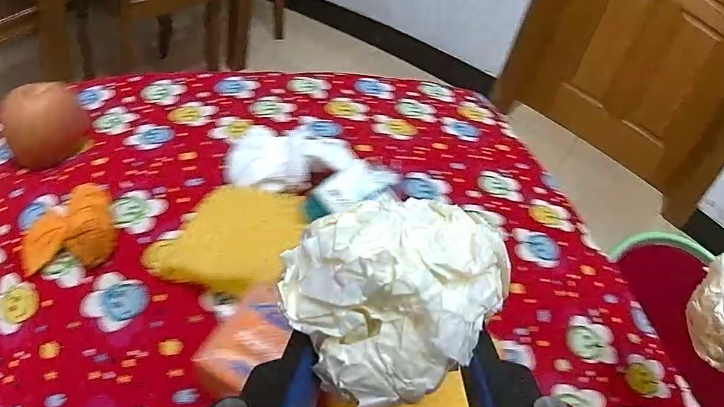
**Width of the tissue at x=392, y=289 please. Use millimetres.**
around 55 mm

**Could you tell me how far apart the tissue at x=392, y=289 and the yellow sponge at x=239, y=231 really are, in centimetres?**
around 15.9 cm

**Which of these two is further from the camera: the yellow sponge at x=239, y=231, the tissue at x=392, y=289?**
the yellow sponge

